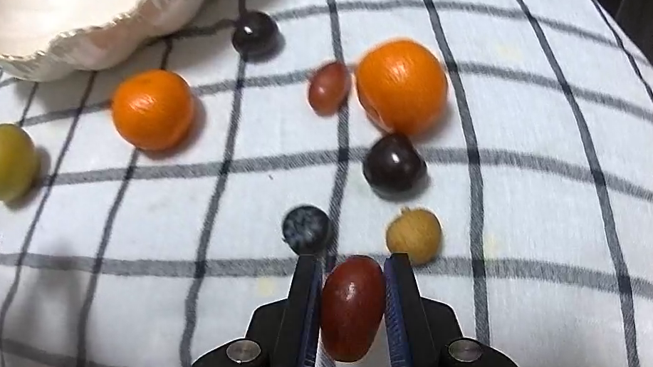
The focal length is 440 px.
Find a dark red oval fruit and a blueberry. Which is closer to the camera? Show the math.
Dark red oval fruit: pixel (351, 293), depth ≈ 10.5 cm
Blueberry: pixel (303, 225), depth ≈ 18.1 cm
Compare the depths: 10.5 < 18.1
Answer: dark red oval fruit
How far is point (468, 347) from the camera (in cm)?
7.5
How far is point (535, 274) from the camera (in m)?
0.162
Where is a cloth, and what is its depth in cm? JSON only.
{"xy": [568, 193], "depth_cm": 17.8}
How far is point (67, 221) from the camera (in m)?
0.212
